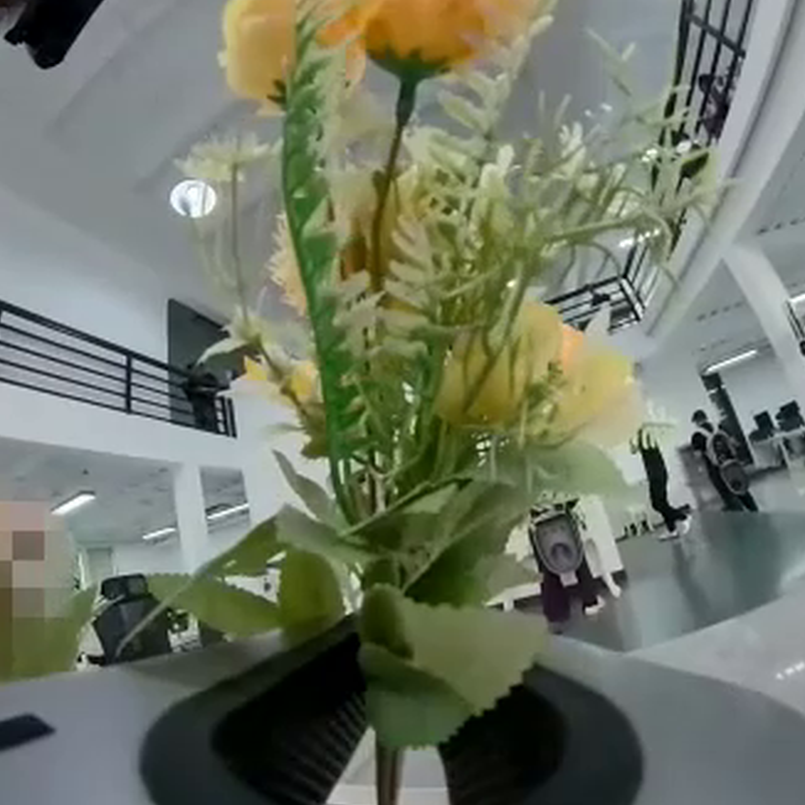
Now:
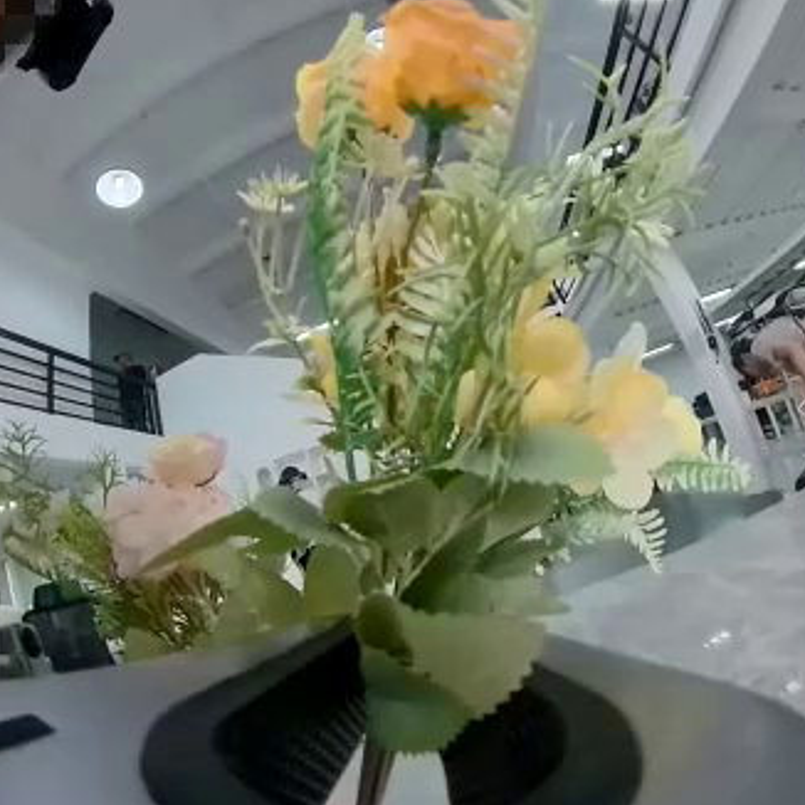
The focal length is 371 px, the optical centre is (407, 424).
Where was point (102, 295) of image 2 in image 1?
[179, 302]
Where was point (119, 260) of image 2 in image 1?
[194, 268]
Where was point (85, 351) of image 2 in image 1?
[162, 355]
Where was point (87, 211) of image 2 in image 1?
[162, 220]
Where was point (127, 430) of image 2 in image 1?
[199, 431]
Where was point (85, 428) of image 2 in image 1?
[160, 428]
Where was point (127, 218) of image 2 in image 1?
[201, 228]
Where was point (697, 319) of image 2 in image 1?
[787, 322]
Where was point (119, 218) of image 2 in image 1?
[194, 228]
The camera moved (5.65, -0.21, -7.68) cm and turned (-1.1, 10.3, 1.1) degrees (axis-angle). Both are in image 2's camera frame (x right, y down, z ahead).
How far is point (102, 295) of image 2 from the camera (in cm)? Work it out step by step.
In image 1: (179, 302)
Lens distortion: too large to triangulate
Depth by eye ≈ 376.7 cm
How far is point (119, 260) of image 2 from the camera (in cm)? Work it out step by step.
In image 1: (194, 268)
Lens distortion: too large to triangulate
Depth by eye ≈ 382.5 cm
